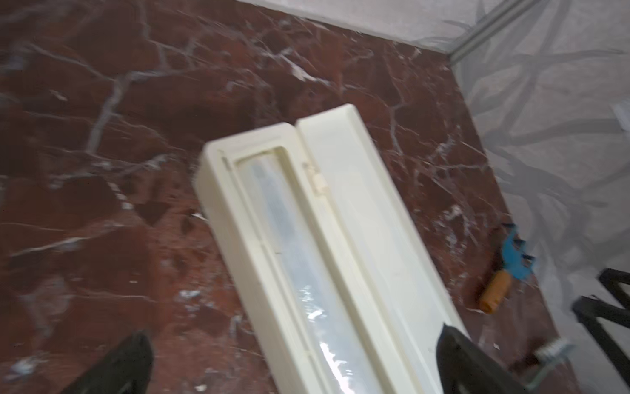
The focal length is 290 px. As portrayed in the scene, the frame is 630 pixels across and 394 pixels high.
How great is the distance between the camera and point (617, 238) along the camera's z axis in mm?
557

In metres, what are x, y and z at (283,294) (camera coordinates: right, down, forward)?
(-0.026, 0.070, 0.224)

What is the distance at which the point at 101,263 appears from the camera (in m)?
0.22

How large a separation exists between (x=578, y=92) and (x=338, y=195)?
580 mm

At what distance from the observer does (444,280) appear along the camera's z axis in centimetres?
44.6

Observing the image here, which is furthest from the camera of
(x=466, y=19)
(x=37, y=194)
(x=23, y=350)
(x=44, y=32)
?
(x=466, y=19)

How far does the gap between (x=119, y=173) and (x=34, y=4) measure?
0.18 metres

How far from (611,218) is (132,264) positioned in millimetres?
757

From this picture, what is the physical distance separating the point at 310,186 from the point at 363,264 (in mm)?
86

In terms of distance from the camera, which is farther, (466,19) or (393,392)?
(466,19)

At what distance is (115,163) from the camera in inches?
9.74

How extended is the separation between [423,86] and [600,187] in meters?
0.36

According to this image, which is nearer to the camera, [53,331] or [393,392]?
[53,331]

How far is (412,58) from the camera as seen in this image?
1.935 feet

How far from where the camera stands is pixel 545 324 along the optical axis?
0.56m

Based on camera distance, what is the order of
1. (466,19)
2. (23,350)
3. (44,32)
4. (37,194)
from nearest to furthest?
(23,350) < (37,194) < (44,32) < (466,19)

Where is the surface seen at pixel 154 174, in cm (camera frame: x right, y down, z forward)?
(-15.6, -2.1, 26.4)

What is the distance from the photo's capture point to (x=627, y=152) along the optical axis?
53.3cm

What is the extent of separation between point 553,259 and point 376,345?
0.57m

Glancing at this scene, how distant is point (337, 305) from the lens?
0.879 feet

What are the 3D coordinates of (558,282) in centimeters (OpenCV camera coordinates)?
(48.8, 15.9, 63.0)

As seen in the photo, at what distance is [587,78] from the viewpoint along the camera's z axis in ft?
1.83

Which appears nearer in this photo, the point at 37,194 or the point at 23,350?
the point at 23,350
